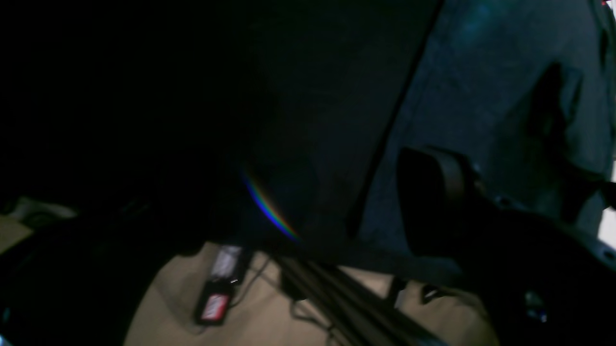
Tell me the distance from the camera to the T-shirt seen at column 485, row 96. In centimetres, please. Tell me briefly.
Close to 23.7 cm.
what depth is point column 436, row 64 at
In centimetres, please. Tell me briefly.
The depth is 19.4 cm.
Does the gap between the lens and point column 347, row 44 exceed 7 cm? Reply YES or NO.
YES
